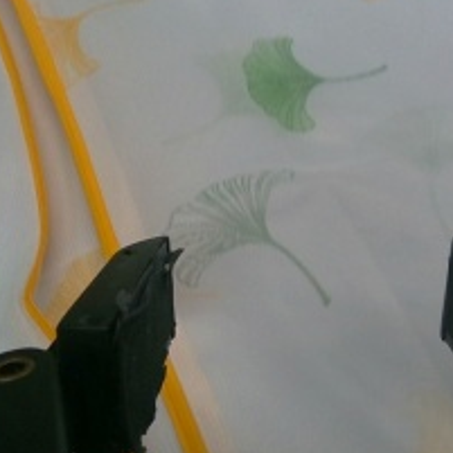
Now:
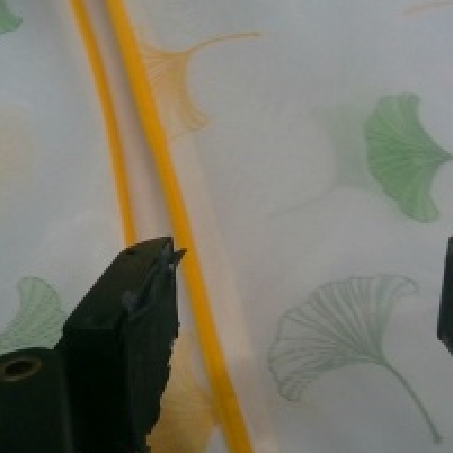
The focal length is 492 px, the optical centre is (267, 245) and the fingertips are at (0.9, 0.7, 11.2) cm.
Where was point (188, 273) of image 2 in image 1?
[92, 204]
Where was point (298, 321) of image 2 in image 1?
[189, 212]
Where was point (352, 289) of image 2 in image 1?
[236, 183]
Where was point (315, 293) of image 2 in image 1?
[203, 191]
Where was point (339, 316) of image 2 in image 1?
[224, 204]
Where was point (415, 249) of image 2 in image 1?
[294, 152]
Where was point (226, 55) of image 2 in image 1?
[114, 17]
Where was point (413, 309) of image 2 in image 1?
[290, 194]
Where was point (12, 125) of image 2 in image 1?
out of view
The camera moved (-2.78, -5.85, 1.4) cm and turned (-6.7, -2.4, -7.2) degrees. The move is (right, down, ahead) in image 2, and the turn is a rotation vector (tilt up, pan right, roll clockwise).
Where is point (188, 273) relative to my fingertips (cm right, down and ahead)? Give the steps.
Same point in image 1: (92, 204)
Lens distortion: small
Without the rotation = (92, 204) rotated by (6.7, 2.4, 7.2) degrees = (122, 126)
Parallax in y = 126 - 273 = -147 px
Pixels from centre = 126 - 245 = -119 px
Depth = (focal length * move down - pixels from centre * move ahead) / parallax = (492 * (-5.85) - (-119) * 1.4) / (-147) = (-2878.2 - (-166.6)) / (-147) = -2711.6 / (-147) = 18.4 cm
Right of the camera = (x - centre x) * depth / focal length = (188 - 267) * 18.4 / 492 = -3.0 cm
Down from the camera = (y - centre y) * depth / focal length = (273 - 245) * 18.4 / 492 = 1.0 cm
From the fingertips = (right, down, depth) - fingertips = (-3.0, 1.0, 18.4) - (0.9, 0.7, 11.2) = (-3.9, 0.3, 7.2) cm
Between the fingers? no
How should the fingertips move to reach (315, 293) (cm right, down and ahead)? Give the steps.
Same point in image 1: (203, 191)
Lens distortion: small
Without the rotation = (203, 191) rotated by (6.7, 2.4, 7.2) degrees = (234, 126)
Parallax in y = 126 - 293 = -167 px
Pixels from centre = 126 - 245 = -119 px
Depth = (focal length * move down - pixels from centre * move ahead) / parallax = (492 * (-5.85) - (-119) * 1.4) / (-167) = (-2878.2 - (-166.6)) / (-167) = -2711.6 / (-167) = 16.2 cm
Right of the camera = (x - centre x) * depth / focal length = (315 - 267) * 16.2 / 492 = 1.6 cm
Down from the camera = (y - centre y) * depth / focal length = (293 - 245) * 16.2 / 492 = 1.6 cm
From the fingertips = (right, down, depth) - fingertips = (1.6, 1.6, 16.2) - (0.9, 0.7, 11.2) = (0.7, 0.9, 5.0) cm
Between the fingers? no
